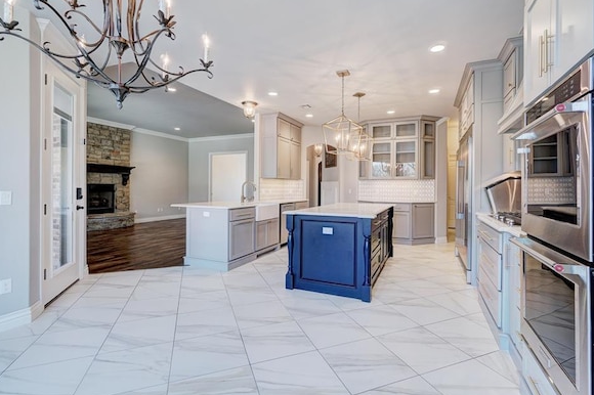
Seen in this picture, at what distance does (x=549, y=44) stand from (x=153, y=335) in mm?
3032

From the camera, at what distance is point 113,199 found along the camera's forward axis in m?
8.53

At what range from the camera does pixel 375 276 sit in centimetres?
353

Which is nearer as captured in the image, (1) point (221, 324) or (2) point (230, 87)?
(1) point (221, 324)

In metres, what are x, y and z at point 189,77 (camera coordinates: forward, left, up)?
(4.00, 1.41, 1.59)

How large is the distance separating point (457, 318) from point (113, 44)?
3.20 meters

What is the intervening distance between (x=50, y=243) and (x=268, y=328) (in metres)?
2.28

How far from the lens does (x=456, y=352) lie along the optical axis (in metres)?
2.09

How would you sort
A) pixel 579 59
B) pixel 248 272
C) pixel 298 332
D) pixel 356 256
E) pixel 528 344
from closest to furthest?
1. pixel 579 59
2. pixel 528 344
3. pixel 298 332
4. pixel 356 256
5. pixel 248 272

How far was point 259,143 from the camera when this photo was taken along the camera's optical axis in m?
5.81

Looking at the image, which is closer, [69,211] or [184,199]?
[69,211]

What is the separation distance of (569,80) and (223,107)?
249 inches

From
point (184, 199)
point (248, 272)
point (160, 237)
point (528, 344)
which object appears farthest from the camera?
point (184, 199)

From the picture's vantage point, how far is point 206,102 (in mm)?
6285

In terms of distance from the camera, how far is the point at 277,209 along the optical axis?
215 inches

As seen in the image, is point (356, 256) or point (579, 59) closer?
point (579, 59)

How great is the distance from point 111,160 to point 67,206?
18.6 feet

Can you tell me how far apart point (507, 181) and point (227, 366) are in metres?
2.96

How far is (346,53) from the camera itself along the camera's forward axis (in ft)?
10.4

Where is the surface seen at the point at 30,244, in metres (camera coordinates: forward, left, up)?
(2.58, 2.22, -0.39)

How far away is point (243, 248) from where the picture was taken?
451 centimetres

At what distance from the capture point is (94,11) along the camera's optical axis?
2.54m

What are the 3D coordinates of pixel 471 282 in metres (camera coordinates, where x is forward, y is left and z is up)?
(3.55, -2.08, -1.02)
